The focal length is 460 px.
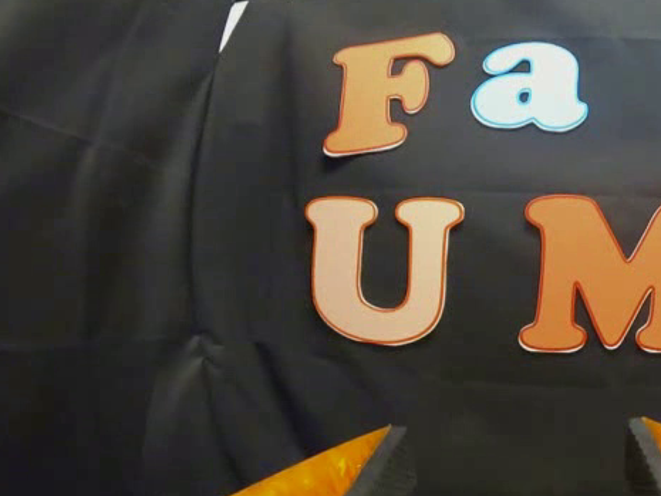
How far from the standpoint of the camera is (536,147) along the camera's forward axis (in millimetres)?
801

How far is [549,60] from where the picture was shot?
0.826m

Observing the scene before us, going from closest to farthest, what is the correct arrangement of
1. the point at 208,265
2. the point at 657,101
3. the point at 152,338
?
1. the point at 657,101
2. the point at 152,338
3. the point at 208,265

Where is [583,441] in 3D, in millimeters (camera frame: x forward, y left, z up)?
(689, -435, -431)

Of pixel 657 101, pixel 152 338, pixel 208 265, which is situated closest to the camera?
pixel 657 101

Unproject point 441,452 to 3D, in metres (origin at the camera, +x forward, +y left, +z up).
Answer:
(0.803, -0.183, -0.463)

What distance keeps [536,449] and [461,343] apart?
0.932 feet

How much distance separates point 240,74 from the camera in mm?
1175

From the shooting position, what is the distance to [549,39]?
2.750 ft

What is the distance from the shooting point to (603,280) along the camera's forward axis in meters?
0.694

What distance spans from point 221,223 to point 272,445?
589mm

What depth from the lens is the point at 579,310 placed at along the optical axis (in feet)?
2.354

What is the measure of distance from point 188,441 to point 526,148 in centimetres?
104.8

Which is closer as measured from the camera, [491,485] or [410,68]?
[491,485]

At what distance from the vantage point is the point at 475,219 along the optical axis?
0.830 m

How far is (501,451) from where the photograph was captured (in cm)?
75.5

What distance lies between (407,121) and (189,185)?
577mm

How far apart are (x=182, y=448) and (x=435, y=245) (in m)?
0.785

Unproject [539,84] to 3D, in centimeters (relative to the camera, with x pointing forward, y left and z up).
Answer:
(82.5, -41.8, 39.7)

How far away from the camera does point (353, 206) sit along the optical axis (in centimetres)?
95.4

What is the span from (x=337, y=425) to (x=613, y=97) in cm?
97.5

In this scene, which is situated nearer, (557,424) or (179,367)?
(557,424)

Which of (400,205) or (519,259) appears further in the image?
(400,205)
